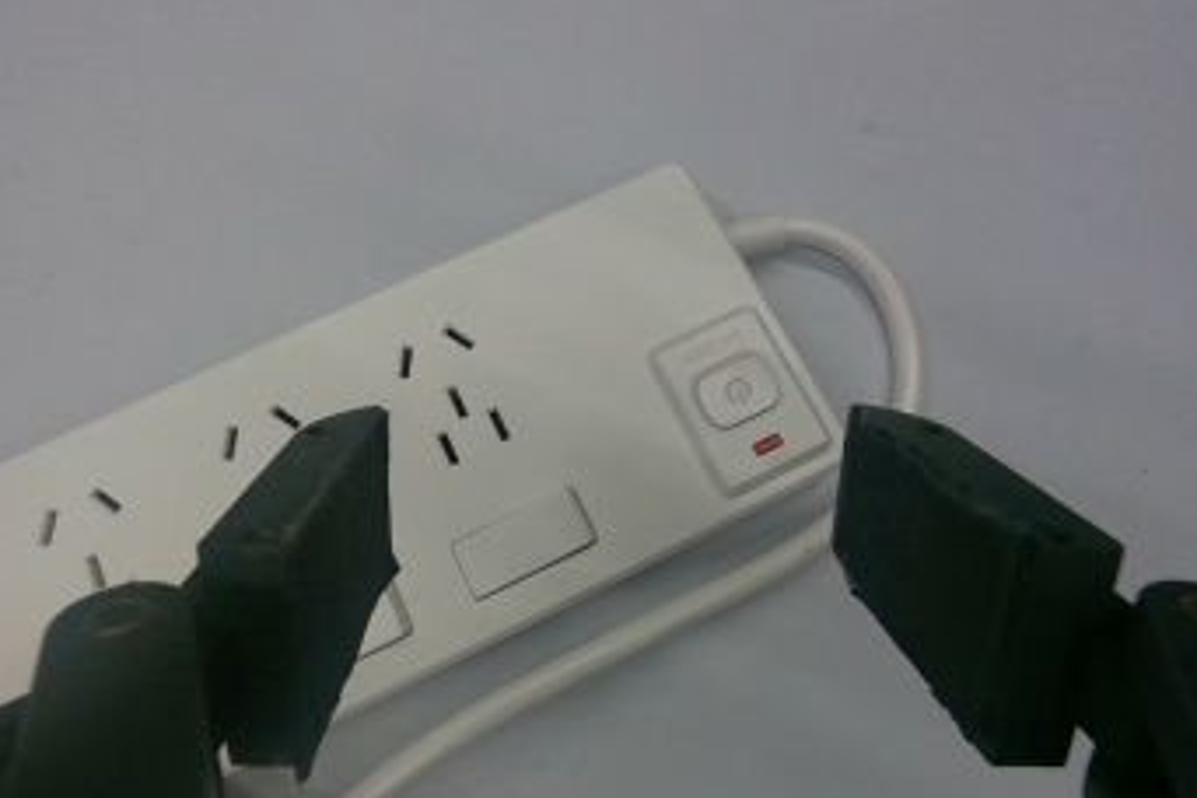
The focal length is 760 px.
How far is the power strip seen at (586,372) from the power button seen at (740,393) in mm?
35 mm
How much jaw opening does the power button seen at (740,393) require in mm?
18 mm
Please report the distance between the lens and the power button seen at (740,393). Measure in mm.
171 mm
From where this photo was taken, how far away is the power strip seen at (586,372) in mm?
176 mm
